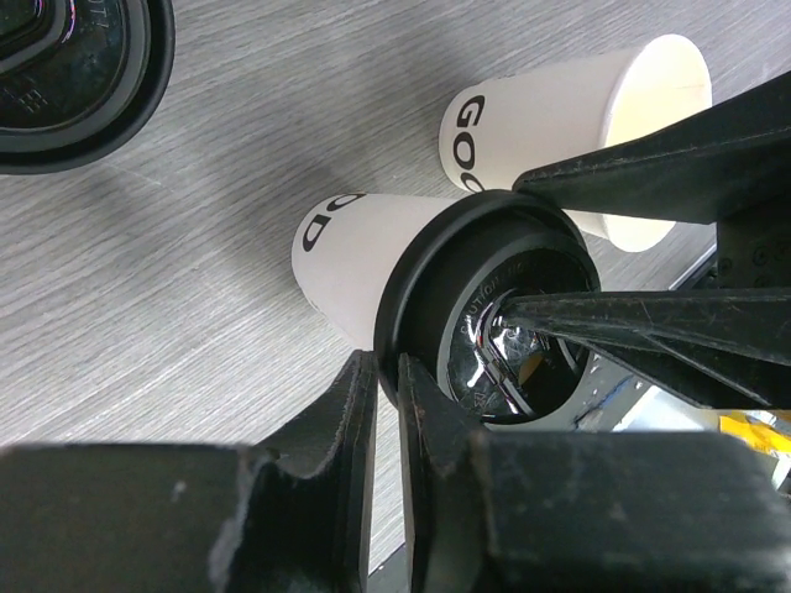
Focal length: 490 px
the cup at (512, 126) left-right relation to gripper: Right.
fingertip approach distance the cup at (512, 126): 120 millimetres.
